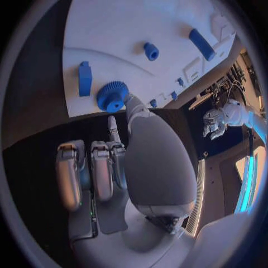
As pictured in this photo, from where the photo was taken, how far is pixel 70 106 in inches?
3.77

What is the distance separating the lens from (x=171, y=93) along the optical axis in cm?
23.9

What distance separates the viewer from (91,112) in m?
0.146

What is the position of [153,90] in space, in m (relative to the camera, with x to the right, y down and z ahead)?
(0.056, -0.091, 0.181)

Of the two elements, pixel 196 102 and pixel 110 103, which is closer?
pixel 110 103

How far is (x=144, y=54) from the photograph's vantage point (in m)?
0.069

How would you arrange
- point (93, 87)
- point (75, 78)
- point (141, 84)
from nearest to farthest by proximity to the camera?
point (75, 78) → point (93, 87) → point (141, 84)

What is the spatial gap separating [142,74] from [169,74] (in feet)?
0.262

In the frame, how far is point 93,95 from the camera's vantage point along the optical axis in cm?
10.7

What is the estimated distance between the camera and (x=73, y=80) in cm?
6.6

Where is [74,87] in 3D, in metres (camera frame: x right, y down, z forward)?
(-0.076, -0.049, 0.075)

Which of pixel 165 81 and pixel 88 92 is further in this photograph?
pixel 165 81

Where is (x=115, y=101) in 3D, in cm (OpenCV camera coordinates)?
(-2.8, -4.2, 11.7)

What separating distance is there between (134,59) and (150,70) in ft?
0.119

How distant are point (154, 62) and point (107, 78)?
0.068 m

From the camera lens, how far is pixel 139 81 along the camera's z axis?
0.420 ft

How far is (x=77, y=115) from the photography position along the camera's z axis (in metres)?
0.126

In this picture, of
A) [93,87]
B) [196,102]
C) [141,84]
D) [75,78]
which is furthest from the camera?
[196,102]

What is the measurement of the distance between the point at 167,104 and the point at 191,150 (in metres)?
1.892

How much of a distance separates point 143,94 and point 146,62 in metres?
0.097

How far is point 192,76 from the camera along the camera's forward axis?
16.1 centimetres

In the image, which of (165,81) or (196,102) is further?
(196,102)
